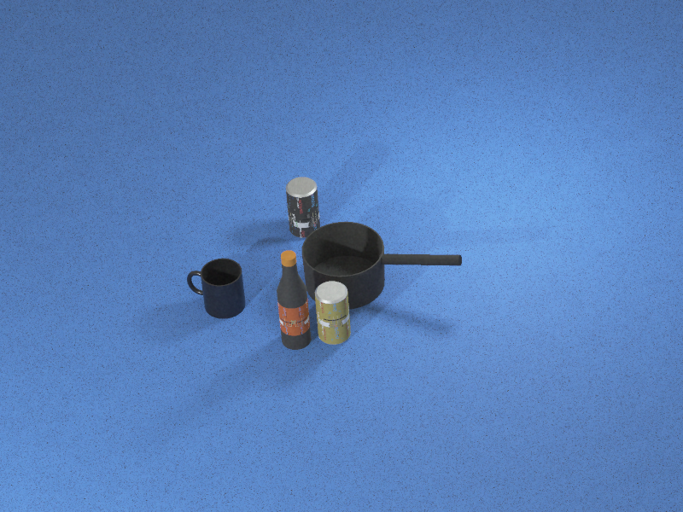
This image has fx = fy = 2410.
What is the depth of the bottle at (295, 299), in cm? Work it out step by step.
True span ~ 5.8 cm
Endpoints: (277, 301), (306, 298)
Apparent span = sqrt((306 - 277)**2 + (301 - 298)**2) = 29 px
Distance from the camera = focal length * true span / apparent span = 2410 * 5.8 / 29 = 482.0 cm
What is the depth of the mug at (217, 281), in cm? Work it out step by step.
True span ~ 12.2 cm
Endpoints: (207, 263), (236, 315)
Apparent span = sqrt((236 - 207)**2 + (315 - 263)**2) = 60 px
Distance from the camera = focal length * true span / apparent span = 2410 * 12.2 / 60 = 490.0 cm
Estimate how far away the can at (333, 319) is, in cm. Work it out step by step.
True span ~ 13.1 cm
Endpoints: (330, 282), (335, 344)
Apparent span = sqrt((335 - 330)**2 + (344 - 282)**2) = 62 px
Distance from the camera = focal length * true span / apparent span = 2410 * 13.1 / 62 = 509.2 cm
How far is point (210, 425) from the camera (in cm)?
473.2
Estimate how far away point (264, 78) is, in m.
5.55
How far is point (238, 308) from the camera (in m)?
4.95
